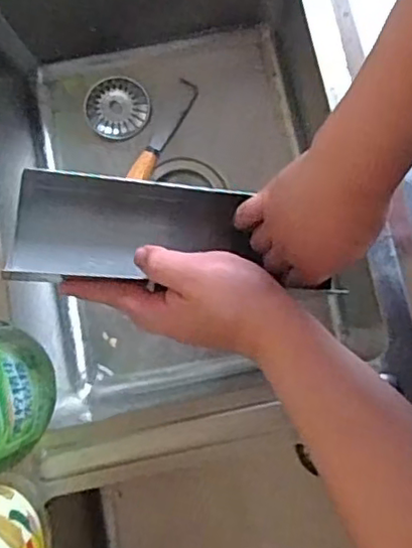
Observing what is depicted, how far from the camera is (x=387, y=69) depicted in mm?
353

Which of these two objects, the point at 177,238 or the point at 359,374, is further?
the point at 177,238

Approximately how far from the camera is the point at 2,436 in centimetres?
43.8

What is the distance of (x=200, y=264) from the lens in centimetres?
42.2

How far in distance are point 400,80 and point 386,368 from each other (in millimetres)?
264

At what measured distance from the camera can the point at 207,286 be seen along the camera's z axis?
1.367ft

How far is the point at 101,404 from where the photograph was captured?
71.4cm

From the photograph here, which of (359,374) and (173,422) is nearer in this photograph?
(359,374)

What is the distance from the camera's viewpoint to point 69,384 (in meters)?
0.699

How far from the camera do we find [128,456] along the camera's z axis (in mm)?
533

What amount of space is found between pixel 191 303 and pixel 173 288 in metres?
0.017

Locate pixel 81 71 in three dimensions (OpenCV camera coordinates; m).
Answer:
(-0.152, -0.248, 0.750)

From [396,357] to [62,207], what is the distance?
300mm

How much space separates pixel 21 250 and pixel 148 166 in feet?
0.896

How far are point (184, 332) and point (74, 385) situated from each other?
0.997 feet

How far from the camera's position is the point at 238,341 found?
17.11 inches

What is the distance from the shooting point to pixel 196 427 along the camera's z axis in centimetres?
53.3

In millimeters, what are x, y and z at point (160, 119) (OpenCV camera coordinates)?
(-54, -187, 744)

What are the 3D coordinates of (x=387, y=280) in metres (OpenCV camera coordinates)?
(0.154, 0.004, 0.539)

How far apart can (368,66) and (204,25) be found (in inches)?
16.37
